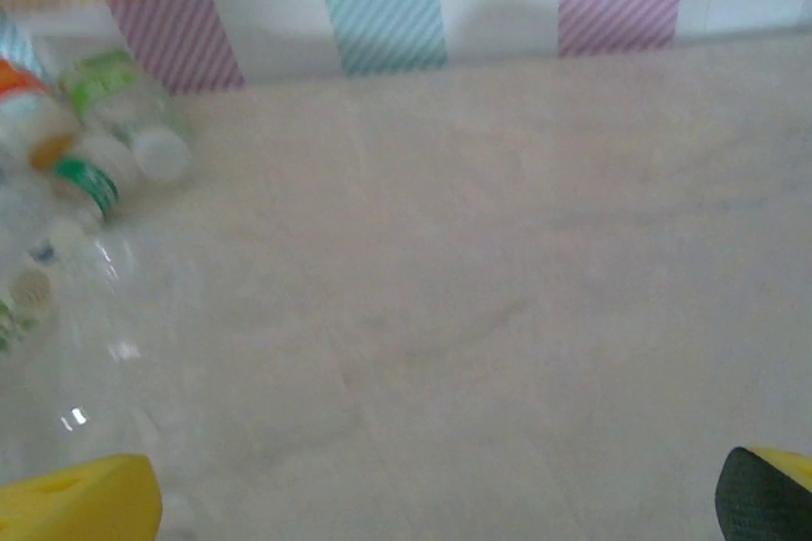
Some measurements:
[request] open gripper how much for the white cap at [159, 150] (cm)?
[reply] about 3.2 cm
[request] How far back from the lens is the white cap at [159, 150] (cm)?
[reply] about 35.7 cm
